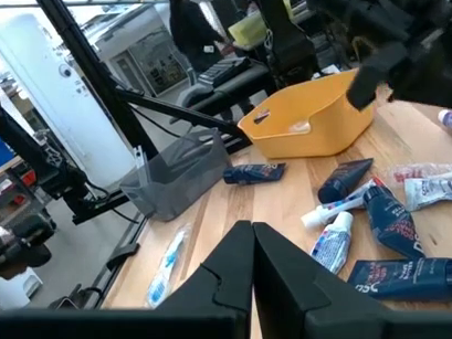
Which direction, right or left, would a robot push the grey bin at pixel (165, 186) to get it to the orange bin at pixel (297, 118)?
right

Is the 0.08 metres opening of the gripper wide enough for the grey bin at pixel (165, 186)?
no

To get the grey bin at pixel (165, 186) onto the orange bin at pixel (297, 118), is the required image direction down or up?
up

